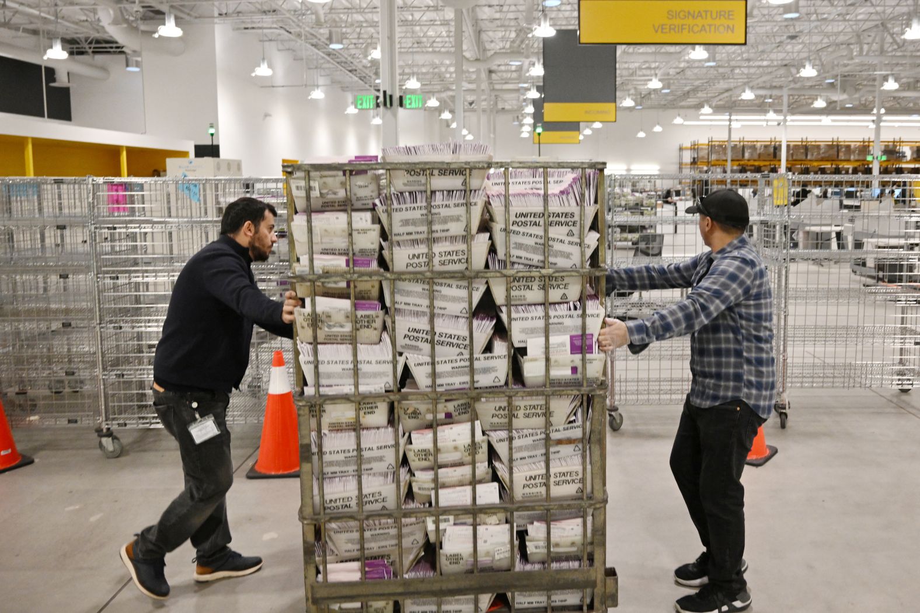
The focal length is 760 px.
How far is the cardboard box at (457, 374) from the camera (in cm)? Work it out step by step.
Edge pixels: (410, 373), (507, 371)
Real size ≈ 31.9 cm
Apparent size = √((507 − 410)² + (373 − 371)²) = 97 px
Distance from the camera = focal length × real size ÷ apparent size = 760 × 31.9 ÷ 97 = 249.9 cm
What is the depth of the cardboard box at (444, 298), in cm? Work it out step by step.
Edge pixels: (384, 292), (485, 290)
Real size ≈ 33.3 cm
Apparent size = √((485 − 384)² + (292 − 290)²) = 101 px
Distance from the camera = focal length × real size ÷ apparent size = 760 × 33.3 ÷ 101 = 250.6 cm
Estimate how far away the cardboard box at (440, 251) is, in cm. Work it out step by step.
Edge pixels: (384, 257), (491, 244)
Real size ≈ 35.2 cm
Apparent size = √((491 − 384)² + (257 − 244)²) = 108 px
Distance from the camera = focal length × real size ÷ apparent size = 760 × 35.2 ÷ 108 = 247.7 cm
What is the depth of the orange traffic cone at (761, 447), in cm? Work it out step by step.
Edge pixels: (763, 427), (748, 465)
Real size ≈ 29.2 cm
Apparent size = √((763 − 748)² + (465 − 427)²) = 41 px
Distance from the camera = focal length × real size ÷ apparent size = 760 × 29.2 ÷ 41 = 541.3 cm
